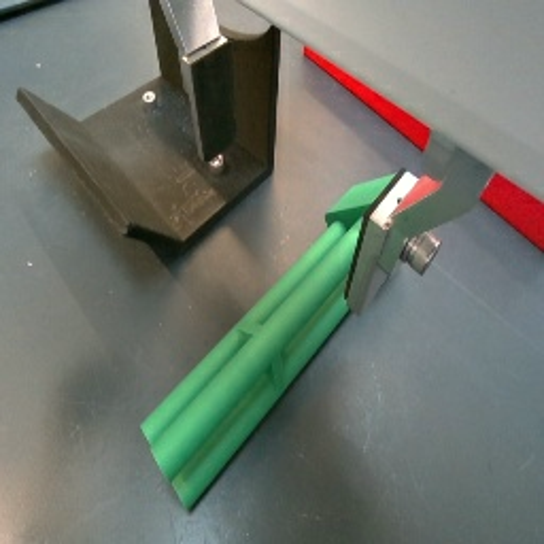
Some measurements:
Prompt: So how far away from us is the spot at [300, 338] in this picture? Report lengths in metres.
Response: 0.15 metres

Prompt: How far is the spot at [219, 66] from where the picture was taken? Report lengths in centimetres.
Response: 16 centimetres

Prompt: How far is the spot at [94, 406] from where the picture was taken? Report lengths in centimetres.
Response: 15 centimetres

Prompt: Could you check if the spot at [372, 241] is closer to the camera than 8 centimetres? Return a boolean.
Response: false

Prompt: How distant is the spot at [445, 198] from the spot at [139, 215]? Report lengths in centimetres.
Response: 14 centimetres

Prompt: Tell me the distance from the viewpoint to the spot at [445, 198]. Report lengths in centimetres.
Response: 9 centimetres

